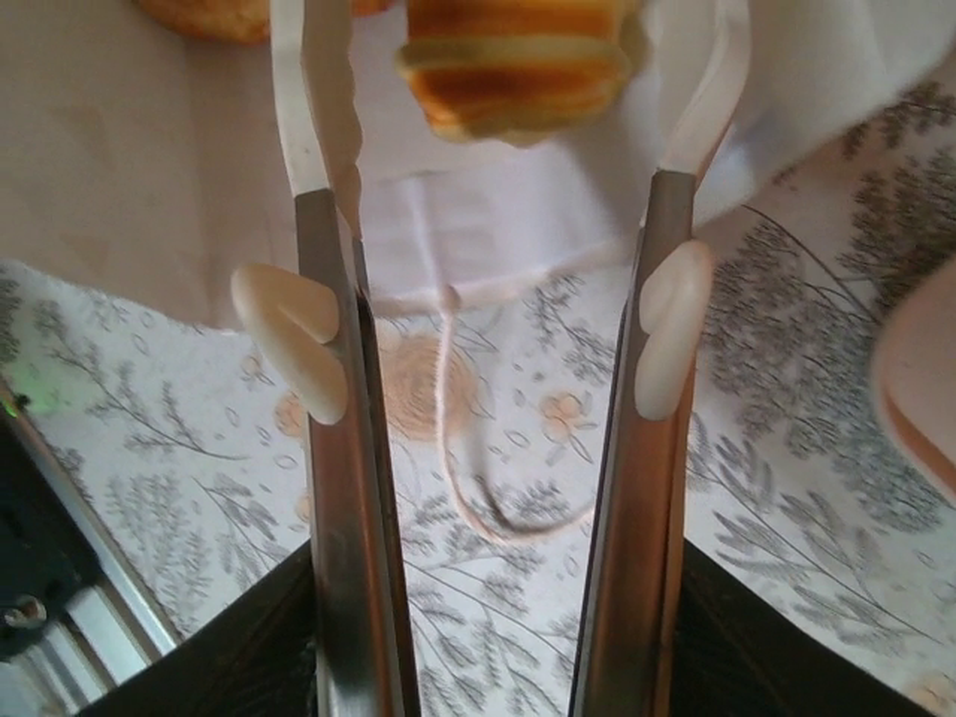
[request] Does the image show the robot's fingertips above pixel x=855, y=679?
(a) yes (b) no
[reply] a
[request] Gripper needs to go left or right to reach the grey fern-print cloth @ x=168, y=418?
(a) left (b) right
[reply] a
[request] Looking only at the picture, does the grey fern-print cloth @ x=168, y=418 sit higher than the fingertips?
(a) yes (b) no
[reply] a
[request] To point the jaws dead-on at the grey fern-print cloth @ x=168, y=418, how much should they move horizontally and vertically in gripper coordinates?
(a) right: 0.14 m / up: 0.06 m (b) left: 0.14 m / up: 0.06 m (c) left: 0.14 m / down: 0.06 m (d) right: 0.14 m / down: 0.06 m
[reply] c
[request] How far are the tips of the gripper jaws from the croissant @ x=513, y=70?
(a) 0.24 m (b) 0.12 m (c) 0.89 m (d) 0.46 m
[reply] b
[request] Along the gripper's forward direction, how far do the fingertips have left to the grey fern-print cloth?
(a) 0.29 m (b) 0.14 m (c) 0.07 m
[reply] b
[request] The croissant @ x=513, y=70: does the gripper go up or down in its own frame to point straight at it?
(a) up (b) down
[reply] a
